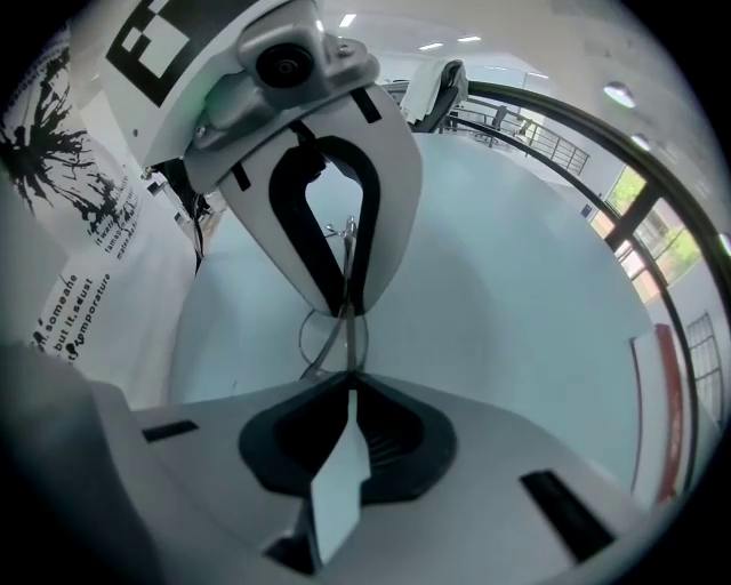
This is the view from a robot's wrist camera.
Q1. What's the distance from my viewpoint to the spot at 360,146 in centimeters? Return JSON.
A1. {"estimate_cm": 7.3}

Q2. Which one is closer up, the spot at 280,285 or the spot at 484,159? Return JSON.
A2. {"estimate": "spot at 280,285"}

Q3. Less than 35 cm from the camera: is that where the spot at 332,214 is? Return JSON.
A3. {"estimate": true}

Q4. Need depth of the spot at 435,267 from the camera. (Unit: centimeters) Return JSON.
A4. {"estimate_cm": 16.6}

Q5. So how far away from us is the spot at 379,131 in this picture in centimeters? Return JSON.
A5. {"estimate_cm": 6.9}

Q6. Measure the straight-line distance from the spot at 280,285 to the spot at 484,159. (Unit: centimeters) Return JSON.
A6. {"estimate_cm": 58.0}

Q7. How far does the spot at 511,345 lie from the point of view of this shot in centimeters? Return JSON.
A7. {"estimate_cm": 11.8}

